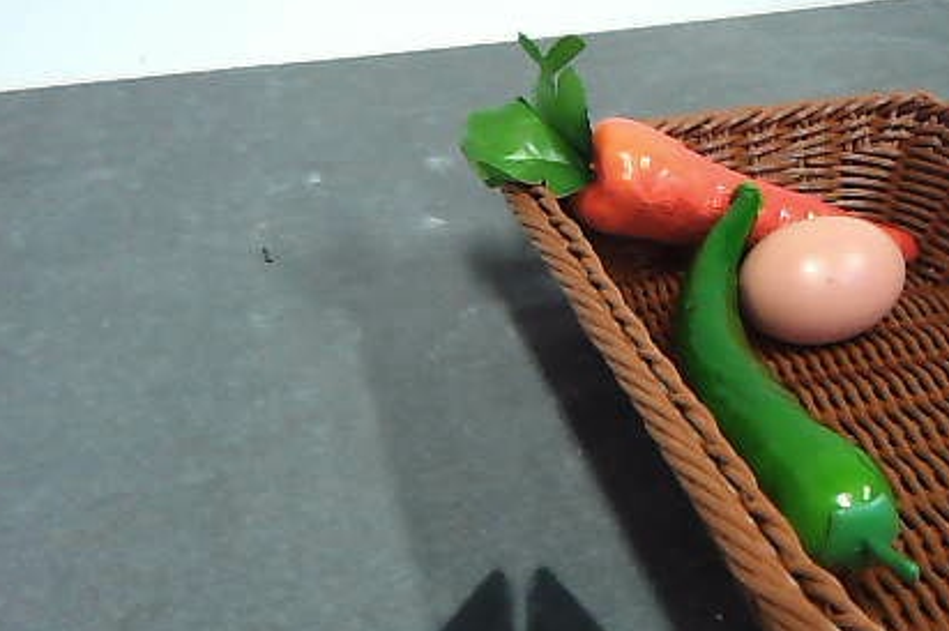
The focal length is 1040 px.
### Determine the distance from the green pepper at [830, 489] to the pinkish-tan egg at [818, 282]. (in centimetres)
~11.4 cm.

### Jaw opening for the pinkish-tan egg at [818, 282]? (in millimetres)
~55 mm.

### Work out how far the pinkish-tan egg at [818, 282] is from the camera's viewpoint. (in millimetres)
~352 mm.

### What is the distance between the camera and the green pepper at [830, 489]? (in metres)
~0.257 m.

